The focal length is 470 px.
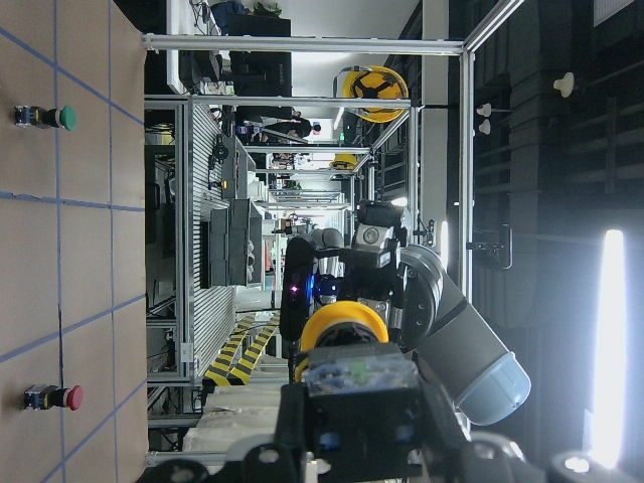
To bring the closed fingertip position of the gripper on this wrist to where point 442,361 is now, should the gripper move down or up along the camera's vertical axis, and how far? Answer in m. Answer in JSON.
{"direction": "down", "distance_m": 0.055}

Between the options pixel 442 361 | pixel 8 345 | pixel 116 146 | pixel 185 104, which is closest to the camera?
pixel 442 361

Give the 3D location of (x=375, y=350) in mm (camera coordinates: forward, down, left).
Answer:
(160, 37, -18)

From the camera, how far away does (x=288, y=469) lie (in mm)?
106

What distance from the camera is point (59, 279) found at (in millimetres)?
841

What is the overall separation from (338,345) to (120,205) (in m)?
1.070

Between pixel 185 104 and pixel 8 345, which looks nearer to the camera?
pixel 8 345

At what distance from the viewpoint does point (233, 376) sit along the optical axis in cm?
193.2

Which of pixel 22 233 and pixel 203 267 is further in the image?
pixel 203 267

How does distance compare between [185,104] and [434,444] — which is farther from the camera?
[185,104]

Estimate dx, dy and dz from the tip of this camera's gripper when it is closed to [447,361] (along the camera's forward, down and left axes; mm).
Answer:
(281, 54, -103)

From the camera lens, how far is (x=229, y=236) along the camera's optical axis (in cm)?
205.5

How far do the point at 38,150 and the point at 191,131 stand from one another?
117.1 centimetres

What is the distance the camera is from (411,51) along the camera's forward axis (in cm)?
134.2

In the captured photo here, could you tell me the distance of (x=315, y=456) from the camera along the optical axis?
0.434ft

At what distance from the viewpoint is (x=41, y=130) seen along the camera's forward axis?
78.2cm

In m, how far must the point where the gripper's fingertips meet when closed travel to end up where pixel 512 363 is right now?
0.348

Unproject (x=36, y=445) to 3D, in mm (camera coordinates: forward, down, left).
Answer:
(762, 332, 473)

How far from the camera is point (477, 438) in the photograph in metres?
0.112

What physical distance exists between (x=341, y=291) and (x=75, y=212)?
76.8cm

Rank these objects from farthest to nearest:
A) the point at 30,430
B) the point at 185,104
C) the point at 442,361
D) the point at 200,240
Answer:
the point at 200,240 → the point at 185,104 → the point at 30,430 → the point at 442,361

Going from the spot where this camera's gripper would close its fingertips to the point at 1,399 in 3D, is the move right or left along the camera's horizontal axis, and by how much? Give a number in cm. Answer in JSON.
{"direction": "left", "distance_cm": 48.5}

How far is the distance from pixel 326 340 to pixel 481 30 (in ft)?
3.968

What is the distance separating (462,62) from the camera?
1314 millimetres

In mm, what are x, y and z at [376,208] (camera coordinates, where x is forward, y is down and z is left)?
(276, -20, -31)

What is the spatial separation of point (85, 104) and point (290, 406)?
98.6cm

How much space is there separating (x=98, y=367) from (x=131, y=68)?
73.9 centimetres
